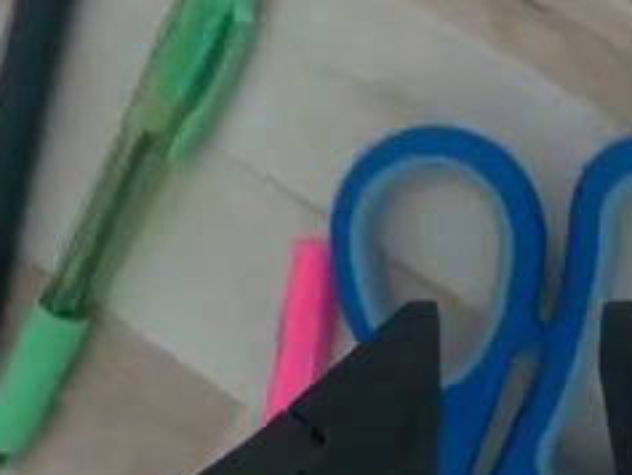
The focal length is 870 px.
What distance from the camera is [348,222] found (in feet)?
0.537

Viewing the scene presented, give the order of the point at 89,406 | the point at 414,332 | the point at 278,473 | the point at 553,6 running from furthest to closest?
the point at 89,406
the point at 553,6
the point at 414,332
the point at 278,473

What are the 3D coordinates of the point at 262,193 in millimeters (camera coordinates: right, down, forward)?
(-10, -9, 174)

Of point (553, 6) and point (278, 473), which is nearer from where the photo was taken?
point (278, 473)

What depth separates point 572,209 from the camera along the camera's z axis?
0.492 ft

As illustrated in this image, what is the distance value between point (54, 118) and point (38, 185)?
15 millimetres

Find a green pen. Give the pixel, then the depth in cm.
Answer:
(140, 180), 17.9 cm

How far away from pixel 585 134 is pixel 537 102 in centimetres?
1.0

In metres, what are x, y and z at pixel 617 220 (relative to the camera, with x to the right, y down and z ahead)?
(0.054, -0.003, 0.149)

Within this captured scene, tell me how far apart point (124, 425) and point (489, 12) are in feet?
0.376

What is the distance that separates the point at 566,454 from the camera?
0.160 m

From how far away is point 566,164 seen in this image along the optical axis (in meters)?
0.152

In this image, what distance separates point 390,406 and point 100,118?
0.125m

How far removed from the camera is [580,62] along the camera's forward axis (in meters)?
0.148

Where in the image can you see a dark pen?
[1,169]

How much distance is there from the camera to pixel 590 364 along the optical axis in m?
0.156

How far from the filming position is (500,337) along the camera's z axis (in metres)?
0.154

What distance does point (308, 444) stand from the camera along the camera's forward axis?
7.0cm

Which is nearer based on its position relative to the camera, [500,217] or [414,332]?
[414,332]
